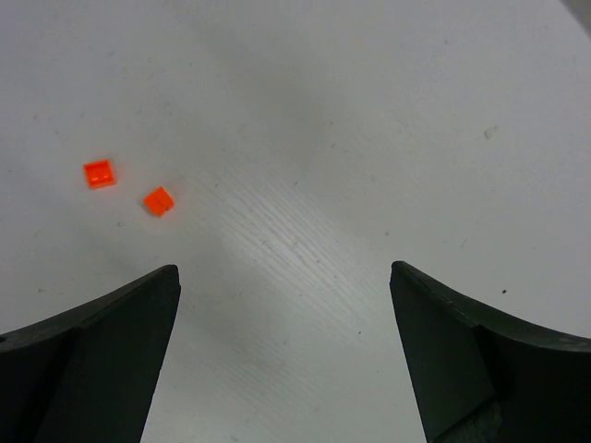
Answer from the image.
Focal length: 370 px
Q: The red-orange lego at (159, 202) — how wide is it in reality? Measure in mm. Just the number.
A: 16
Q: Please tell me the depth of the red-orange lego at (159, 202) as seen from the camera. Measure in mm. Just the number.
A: 243
